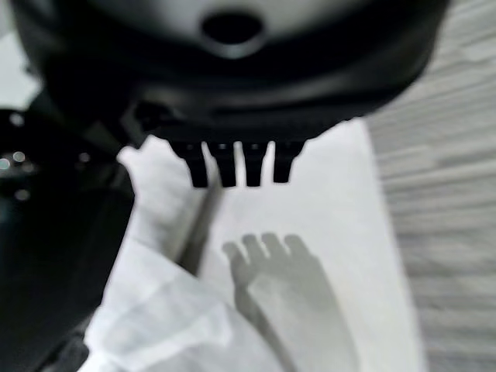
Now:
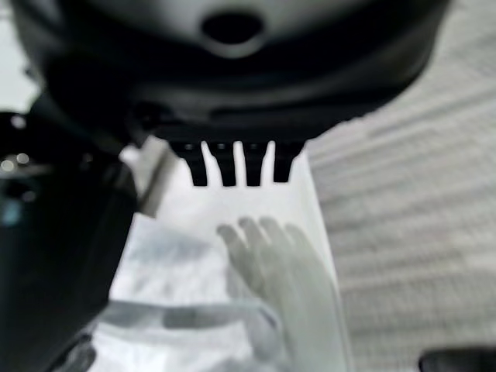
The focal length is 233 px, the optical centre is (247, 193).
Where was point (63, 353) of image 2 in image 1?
on the gripper
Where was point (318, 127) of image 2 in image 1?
on the gripper
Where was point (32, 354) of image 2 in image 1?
on the gripper
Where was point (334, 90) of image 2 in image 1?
on the gripper
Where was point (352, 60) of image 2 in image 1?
on the gripper
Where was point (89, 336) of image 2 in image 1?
on the gripper
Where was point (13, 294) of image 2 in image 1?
on the gripper
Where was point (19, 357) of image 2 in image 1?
on the gripper
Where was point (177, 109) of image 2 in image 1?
on the gripper
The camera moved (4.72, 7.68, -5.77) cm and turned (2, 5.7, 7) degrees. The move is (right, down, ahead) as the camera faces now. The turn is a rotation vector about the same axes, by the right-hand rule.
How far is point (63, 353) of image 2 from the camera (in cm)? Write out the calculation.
In image 1: it moves with the camera, so can't triangulate
Depth: about 6.3 cm
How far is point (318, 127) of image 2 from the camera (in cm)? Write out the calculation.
In image 1: it moves with the camera, so can't triangulate
Depth: about 7.1 cm
